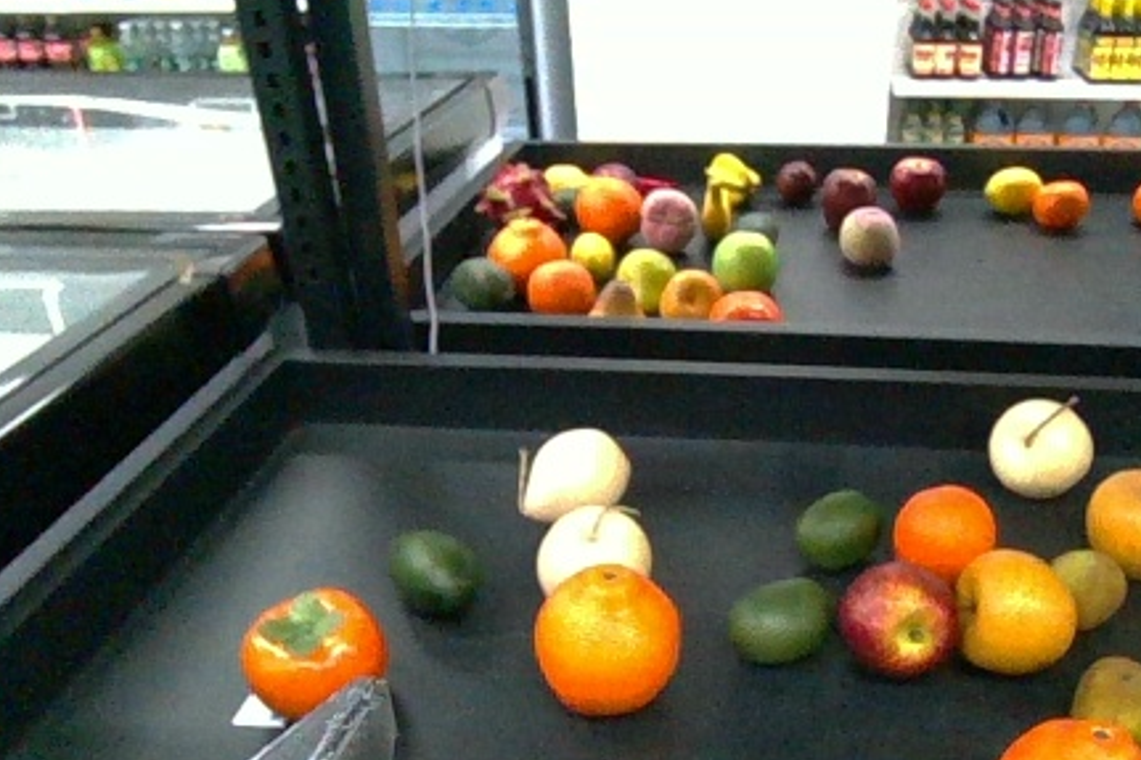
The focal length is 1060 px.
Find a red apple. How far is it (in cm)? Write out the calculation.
Location: (896, 615)
Edge pixels: (837, 619), (957, 619)
Apparent span = 957 - 837 = 120 px
True span ≈ 8.1 cm
Distance = focal length · true span / apparent span = 1060 · 8.1 / 120 = 71.5 cm
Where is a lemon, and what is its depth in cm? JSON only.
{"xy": [1012, 186], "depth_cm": 160.4}
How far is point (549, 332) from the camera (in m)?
1.128
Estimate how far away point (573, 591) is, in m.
0.689
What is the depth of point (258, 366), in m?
1.016
